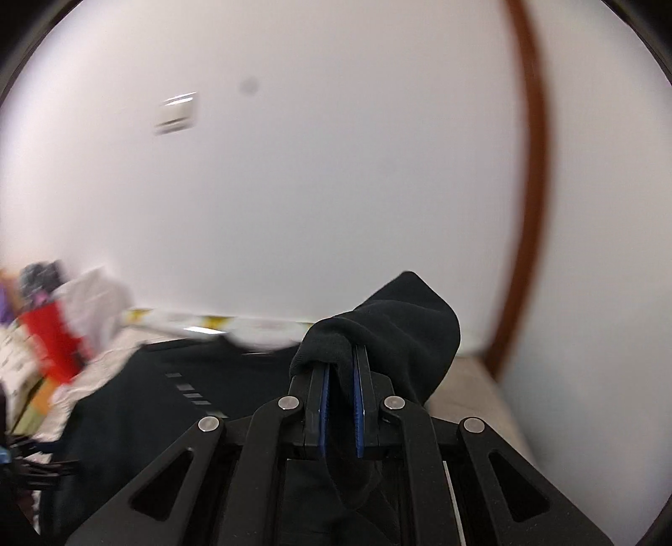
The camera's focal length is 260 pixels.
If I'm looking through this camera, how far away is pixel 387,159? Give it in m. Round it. 0.43 metres
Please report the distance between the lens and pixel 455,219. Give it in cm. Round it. 47 centimetres
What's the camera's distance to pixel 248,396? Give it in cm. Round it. 41 centimetres
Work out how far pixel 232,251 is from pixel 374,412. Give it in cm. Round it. 49 centimetres
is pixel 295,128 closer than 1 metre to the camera yes
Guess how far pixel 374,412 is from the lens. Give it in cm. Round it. 8 centimetres
